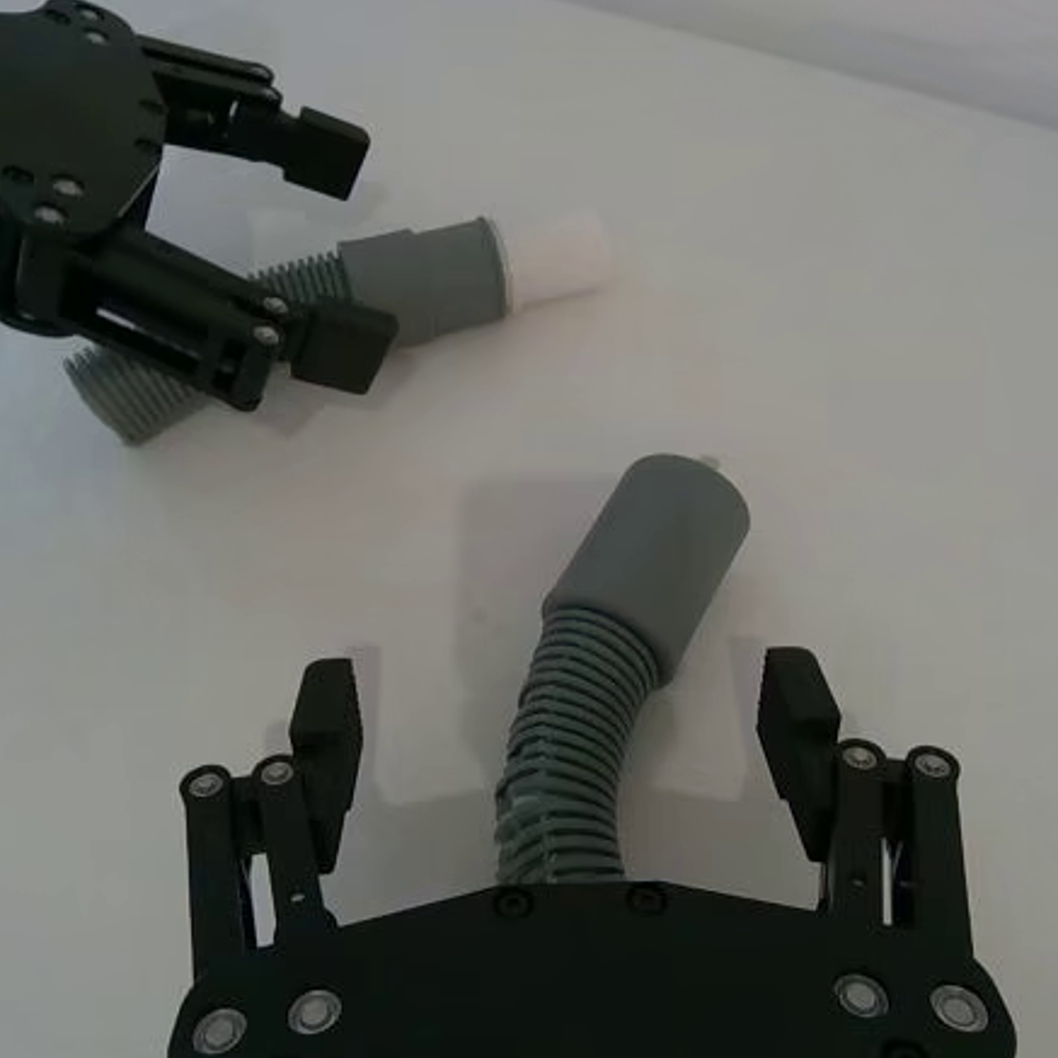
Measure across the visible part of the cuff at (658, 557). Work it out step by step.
Actual size ≈ 2.6 cm
Endpoints: (595, 523), (718, 590)
Size in pixels = √((718 - 595)² + (590 - 523)²) = 140 px
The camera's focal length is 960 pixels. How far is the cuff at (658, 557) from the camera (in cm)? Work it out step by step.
Depth = focal length · actual size / size in pixels = 960 · 2.6 / 140 = 17.8 cm
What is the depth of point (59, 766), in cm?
19.6
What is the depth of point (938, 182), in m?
0.26
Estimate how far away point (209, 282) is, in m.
0.17
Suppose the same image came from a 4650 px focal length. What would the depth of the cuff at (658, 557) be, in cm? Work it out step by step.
Depth = focal length · actual size / size in pixels = 4650 · 2.6 / 140 = 86.4 cm
